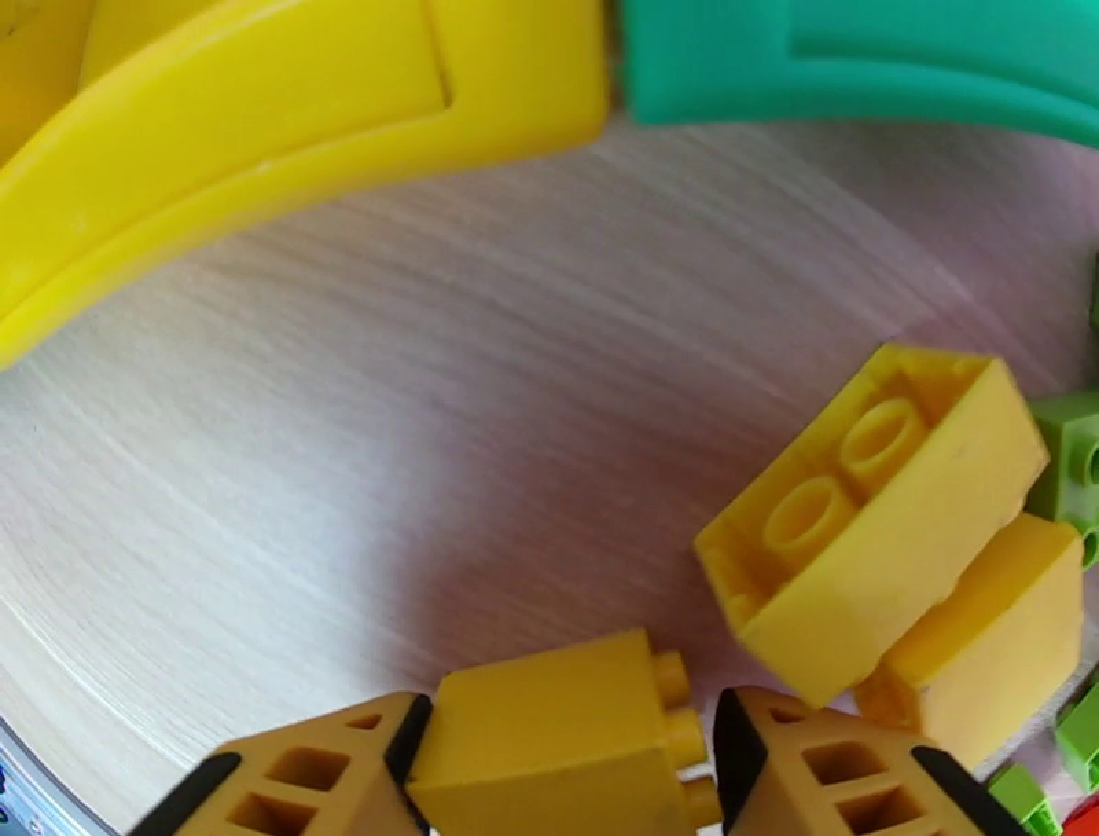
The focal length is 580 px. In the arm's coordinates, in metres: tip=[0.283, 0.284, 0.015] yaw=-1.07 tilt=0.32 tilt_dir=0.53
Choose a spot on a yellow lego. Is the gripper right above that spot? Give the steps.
Yellow lego: at (856, 532)
Spot straight below the gripper: (578, 720)
Gap right in the image: about 0.032 m
Gap up in the image: about 0.041 m
Image right, in the arm's axes = (cos(yaw), sin(yaw)) = (cos(-1.07), sin(-1.07)) = (0.480, -0.877)
Image up, in the arm's axes = (-sin(yaw), cos(yaw)) = (0.877, 0.480)
Move = gap right * image right + gap up * image up = 0.032 * (0.480, -0.877) + 0.041 * (0.877, 0.480) = (0.051, -0.008) m
Goal = tip + move = (0.283, 0.284) + (0.051, -0.008) = (0.334, 0.276) m
Distance to move = sqrt(0.051^2 + (-0.008)^2) = 0.052 m
Lined up (within 0.02 m)? 0.052 >= 0.02, so no
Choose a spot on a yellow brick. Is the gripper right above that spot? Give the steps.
Yellow brick: at (989, 655)
Spot straight below the gripper: (578, 720)
Gap right in the image: about 0.058 m
Gap up in the image: about 0.022 m
Image right, in the arm's axes = (cos(yaw), sin(yaw)) = (cos(-1.07), sin(-1.07)) = (0.480, -0.877)
Image up, in the arm's axes = (-sin(yaw), cos(yaw)) = (0.877, 0.480)
Move = gap right * image right + gap up * image up = 0.058 * (0.480, -0.877) + 0.022 * (0.877, 0.480) = (0.047, -0.040) m
Goal = tip + move = (0.283, 0.284) + (0.047, -0.040) = (0.330, 0.244) m
Distance to move = sqrt(0.047^2 + (-0.040)^2) = 0.062 m
Lined up (within 0.02 m)? 0.062 >= 0.02, so no
